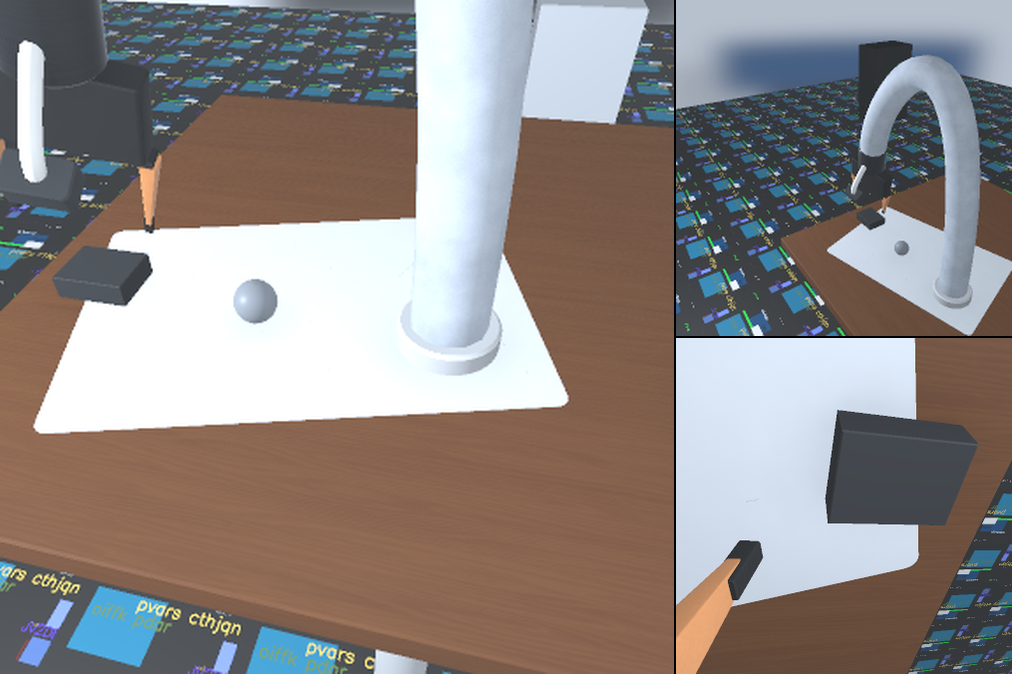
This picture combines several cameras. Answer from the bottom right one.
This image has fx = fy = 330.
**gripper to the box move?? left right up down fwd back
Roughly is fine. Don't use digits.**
left one centimetre / up zero centimetres / forward seven centimetres

